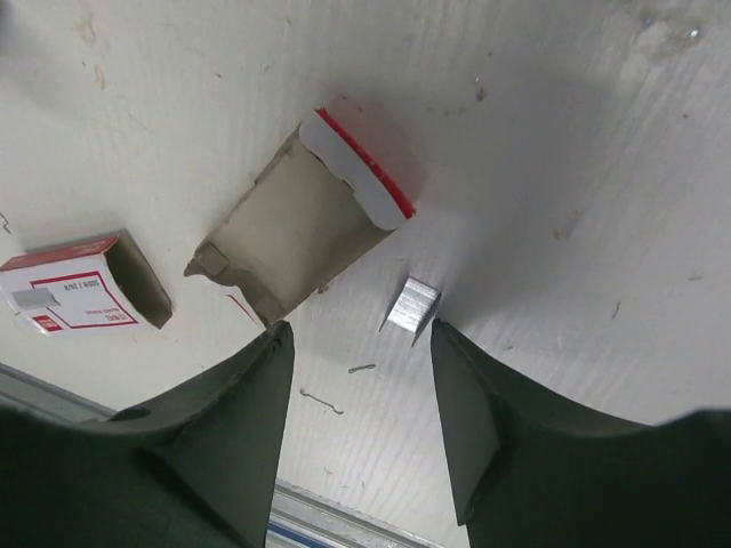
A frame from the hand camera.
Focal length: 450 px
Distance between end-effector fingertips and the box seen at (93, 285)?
roughly 10cm
